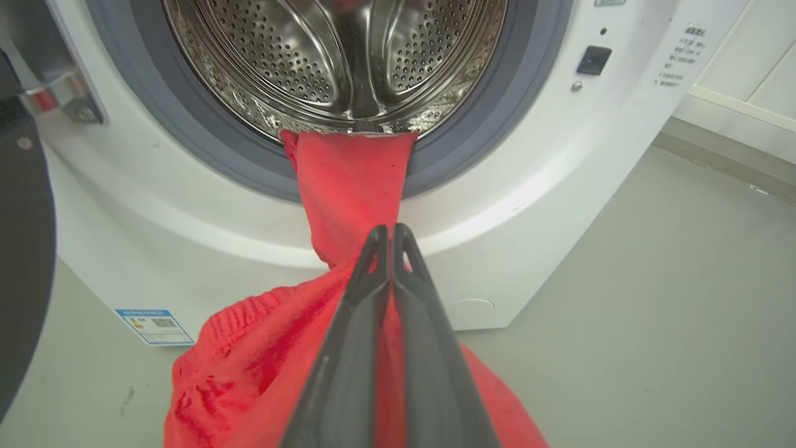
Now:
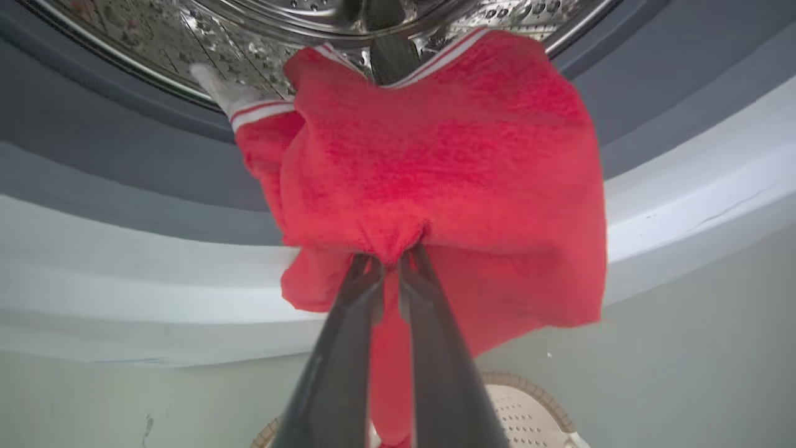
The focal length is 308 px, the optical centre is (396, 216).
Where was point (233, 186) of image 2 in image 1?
[257, 159]
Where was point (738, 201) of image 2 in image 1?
[525, 183]
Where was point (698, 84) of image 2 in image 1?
[478, 119]
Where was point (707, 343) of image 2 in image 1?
[600, 343]
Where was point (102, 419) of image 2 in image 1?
[77, 394]
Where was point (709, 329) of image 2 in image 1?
[602, 332]
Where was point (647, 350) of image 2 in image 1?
[551, 346]
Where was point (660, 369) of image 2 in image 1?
[562, 361]
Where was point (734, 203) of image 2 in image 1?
[523, 184]
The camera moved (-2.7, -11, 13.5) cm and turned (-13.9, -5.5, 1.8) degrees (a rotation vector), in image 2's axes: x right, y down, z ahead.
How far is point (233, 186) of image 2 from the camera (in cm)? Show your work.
In image 1: (257, 159)
Lens distortion: small
Corrected for the turn = (257, 159) rotated by (13.9, 5.5, -1.8) degrees = (279, 85)
Parallax in y = 85 − 186 = -101 px
Pixels from centre = 85 − 216 = -131 px
Depth = (focal length × move down − pixels from centre × move ahead) / parallax = (308 × (-11) − (-131) × 13.5) / (-101) = (-3388 − (-1768.5)) / (-101) = -1619.5 / (-101) = 16.0 cm
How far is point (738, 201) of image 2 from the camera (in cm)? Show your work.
In image 1: (525, 183)
Lens distortion: too large to triangulate
Depth by eye ≈ 16.6 cm
